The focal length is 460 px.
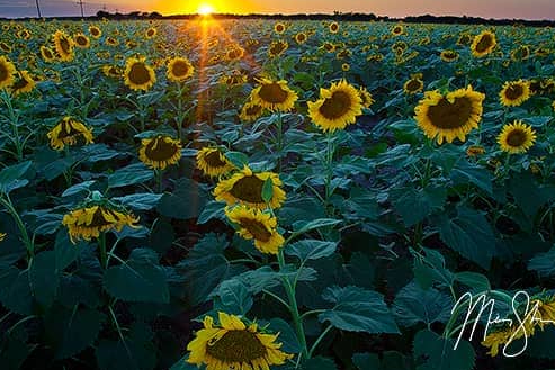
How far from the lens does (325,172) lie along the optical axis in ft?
9.54

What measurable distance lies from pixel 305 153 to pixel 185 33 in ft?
73.8

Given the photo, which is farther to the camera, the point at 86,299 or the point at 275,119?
the point at 275,119

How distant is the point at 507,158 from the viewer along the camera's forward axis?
3230 millimetres

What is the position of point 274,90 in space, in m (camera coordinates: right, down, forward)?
(-0.03, -0.71, 3.52)

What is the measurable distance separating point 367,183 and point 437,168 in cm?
185

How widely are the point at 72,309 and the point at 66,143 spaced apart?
1.44 m

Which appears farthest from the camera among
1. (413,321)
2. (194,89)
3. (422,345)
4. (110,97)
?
(194,89)

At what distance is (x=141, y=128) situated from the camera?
5697 millimetres

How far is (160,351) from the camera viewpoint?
8.70 ft

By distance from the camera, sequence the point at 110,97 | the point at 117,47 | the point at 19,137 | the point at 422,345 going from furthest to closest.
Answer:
the point at 117,47
the point at 110,97
the point at 19,137
the point at 422,345

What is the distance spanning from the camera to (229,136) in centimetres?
357

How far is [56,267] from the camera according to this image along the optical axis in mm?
2076

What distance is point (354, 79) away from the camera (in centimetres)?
1071

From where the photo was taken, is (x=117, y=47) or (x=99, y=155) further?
(x=117, y=47)

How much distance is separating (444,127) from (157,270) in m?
1.77

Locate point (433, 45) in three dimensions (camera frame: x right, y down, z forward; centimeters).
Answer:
(521, -465, 1555)

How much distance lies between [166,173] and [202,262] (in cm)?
155

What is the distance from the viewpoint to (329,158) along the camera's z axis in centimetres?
285

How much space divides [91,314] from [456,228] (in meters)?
2.03

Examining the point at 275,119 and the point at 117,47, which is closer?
the point at 275,119

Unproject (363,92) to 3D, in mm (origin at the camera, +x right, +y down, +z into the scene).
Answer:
(792, -855, 4315)

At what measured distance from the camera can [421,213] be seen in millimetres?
2541
